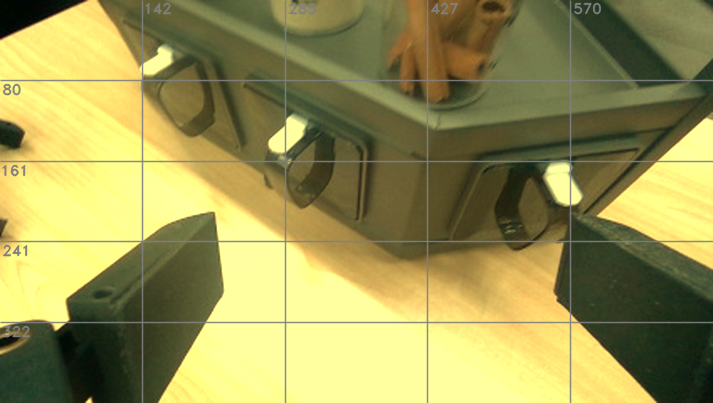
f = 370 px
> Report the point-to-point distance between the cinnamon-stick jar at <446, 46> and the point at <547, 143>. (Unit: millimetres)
~62 millimeters
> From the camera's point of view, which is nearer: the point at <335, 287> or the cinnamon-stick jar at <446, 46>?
That's the cinnamon-stick jar at <446, 46>.
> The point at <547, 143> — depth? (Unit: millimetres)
It's about 161 millimeters away.
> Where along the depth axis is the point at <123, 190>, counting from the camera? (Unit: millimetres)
About 283 millimeters from the camera.
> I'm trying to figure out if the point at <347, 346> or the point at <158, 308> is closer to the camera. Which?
The point at <158, 308> is closer.
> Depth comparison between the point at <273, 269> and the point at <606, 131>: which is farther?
The point at <273, 269> is further away.
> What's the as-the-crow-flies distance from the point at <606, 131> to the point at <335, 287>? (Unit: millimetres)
Around 170 millimeters.
